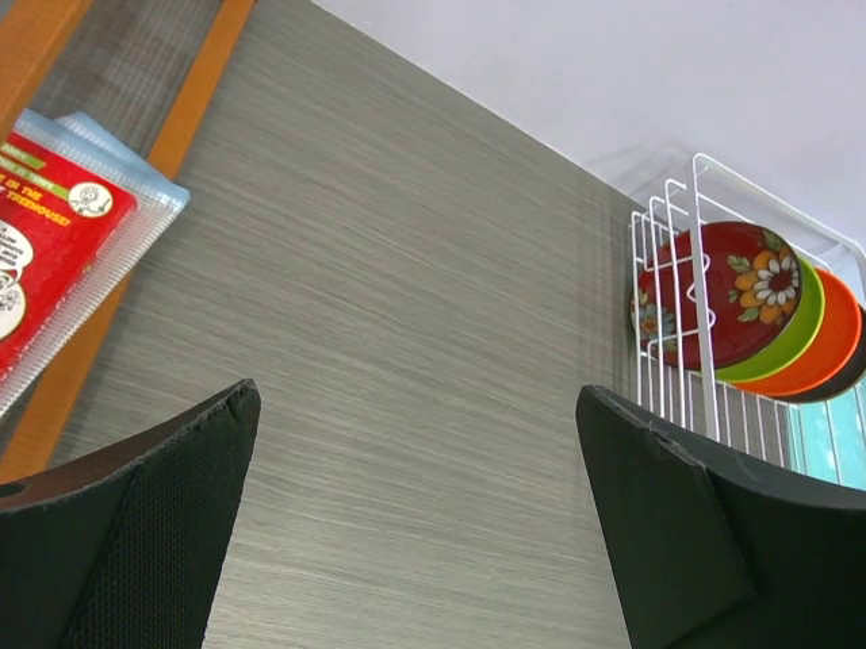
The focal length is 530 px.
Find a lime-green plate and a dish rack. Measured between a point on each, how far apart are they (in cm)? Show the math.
Lime-green plate: at (789, 345), depth ≈ 48.8 cm
Dish rack: at (762, 426), depth ≈ 62.8 cm
Difference in the image plane ≈ 11.9 cm
Depth difference = 62.8 - 48.8 = 14.0 cm
Total distance = sqrt(difference in the image plane^2 + depth difference^2) = sqrt(11.9^2 + 14.0^2) = 18.4 cm
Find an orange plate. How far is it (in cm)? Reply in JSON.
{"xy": [834, 345], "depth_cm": 51.6}
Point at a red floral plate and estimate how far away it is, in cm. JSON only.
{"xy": [753, 273], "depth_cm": 49.8}
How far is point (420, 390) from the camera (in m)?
0.43
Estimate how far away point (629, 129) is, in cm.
54.9
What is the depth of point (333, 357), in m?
0.41
